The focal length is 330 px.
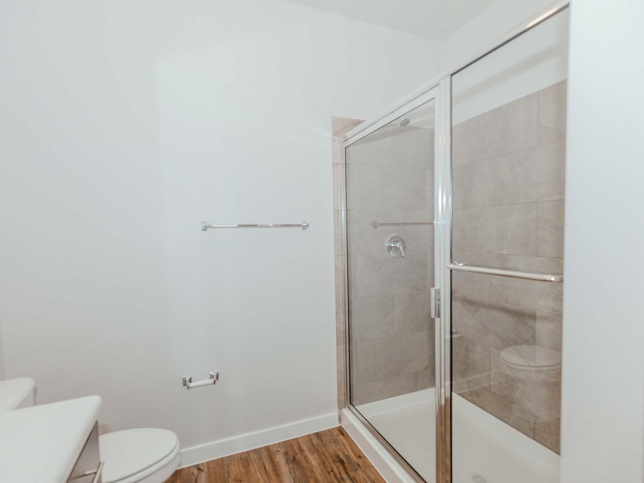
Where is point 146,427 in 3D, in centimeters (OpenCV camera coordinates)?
(-85, 90, 159)

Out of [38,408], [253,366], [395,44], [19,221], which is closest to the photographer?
[38,408]

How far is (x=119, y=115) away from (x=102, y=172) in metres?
0.30

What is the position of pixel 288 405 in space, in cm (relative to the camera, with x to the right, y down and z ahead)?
(-20, 99, 198)

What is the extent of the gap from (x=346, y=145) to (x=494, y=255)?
1.15 metres

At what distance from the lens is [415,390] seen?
5.33 feet

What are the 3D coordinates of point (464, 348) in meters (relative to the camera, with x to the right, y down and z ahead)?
(0.57, 0.43, 1.32)

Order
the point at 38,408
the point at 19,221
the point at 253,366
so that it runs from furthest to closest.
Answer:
the point at 253,366 → the point at 19,221 → the point at 38,408

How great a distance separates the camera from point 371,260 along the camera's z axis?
1.89 meters

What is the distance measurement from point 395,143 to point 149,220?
1.31m

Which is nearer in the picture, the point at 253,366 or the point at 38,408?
the point at 38,408

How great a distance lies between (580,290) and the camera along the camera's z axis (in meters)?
0.82

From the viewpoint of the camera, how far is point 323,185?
204 cm

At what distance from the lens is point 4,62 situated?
1446 mm

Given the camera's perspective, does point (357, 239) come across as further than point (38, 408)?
Yes

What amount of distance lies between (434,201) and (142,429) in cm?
158

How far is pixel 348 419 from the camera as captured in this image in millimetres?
2021

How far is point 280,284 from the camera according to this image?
1.94m

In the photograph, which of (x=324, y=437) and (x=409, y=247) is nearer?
(x=409, y=247)

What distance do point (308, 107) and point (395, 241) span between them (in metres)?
0.99

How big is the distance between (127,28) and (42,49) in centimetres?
38

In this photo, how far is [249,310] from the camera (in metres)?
1.88

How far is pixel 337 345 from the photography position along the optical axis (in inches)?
82.6
